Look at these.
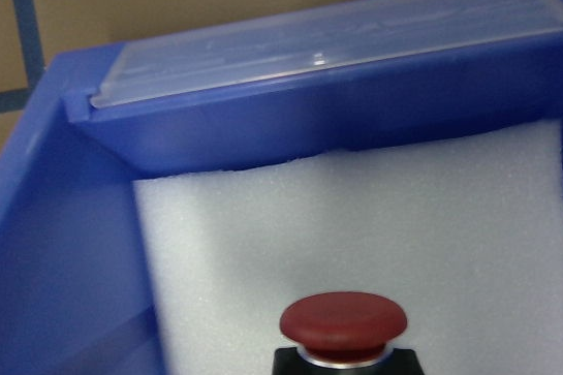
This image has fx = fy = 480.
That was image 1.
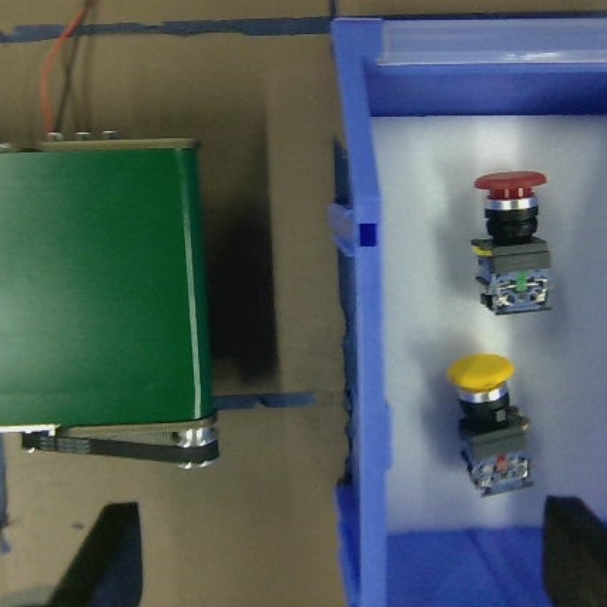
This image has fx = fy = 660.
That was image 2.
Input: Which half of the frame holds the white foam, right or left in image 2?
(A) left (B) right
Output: B
